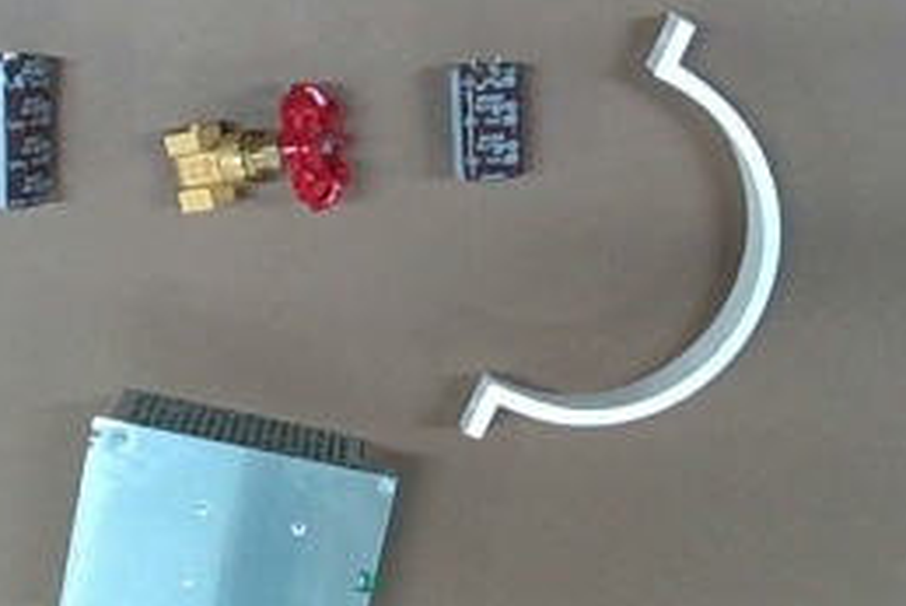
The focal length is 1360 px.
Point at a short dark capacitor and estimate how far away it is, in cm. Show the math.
Pixel: (491, 117)
Edges: (486, 61), (486, 180)
Apparent span = 180 - 61 = 119 px
Physical span ≈ 4.8 cm
Depth = focal length * physical span / apparent span = 1360 * 4.8 / 119 = 54.9 cm
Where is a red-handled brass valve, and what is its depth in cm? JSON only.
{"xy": [260, 152], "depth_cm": 55.6}
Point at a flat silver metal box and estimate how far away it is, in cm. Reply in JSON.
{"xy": [232, 537], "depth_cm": 57.3}
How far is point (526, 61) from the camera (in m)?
0.58
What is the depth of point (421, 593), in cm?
62.0
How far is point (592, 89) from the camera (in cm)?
57.9
